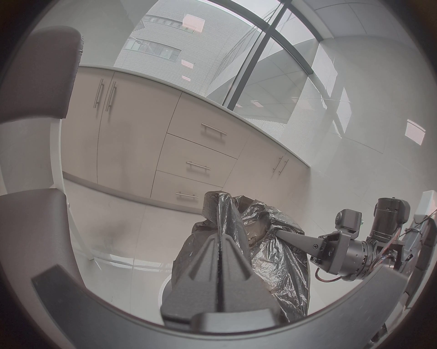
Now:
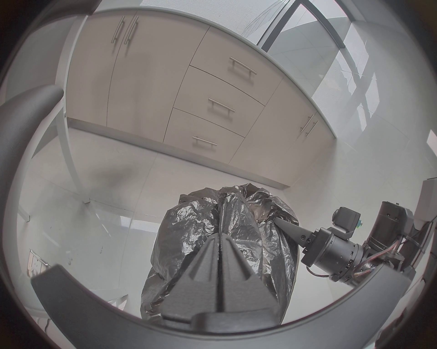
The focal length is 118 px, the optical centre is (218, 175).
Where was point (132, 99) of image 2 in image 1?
[119, 162]
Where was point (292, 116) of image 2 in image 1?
[263, 162]
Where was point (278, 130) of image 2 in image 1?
[252, 175]
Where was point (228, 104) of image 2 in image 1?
[204, 163]
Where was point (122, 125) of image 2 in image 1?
[112, 184]
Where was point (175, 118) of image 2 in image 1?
[159, 178]
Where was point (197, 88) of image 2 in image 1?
[175, 152]
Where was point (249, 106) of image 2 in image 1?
[223, 162]
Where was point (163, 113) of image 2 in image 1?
[148, 175]
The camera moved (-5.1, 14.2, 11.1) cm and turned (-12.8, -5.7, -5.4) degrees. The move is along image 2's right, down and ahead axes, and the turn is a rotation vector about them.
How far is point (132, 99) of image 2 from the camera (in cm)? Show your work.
Same point in image 1: (119, 162)
Lens distortion: too large to triangulate
Depth by eye ≈ 45.4 cm
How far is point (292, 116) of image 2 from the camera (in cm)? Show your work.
Same point in image 1: (263, 162)
Lens distortion: too large to triangulate
Depth by eye ≈ 63.2 cm
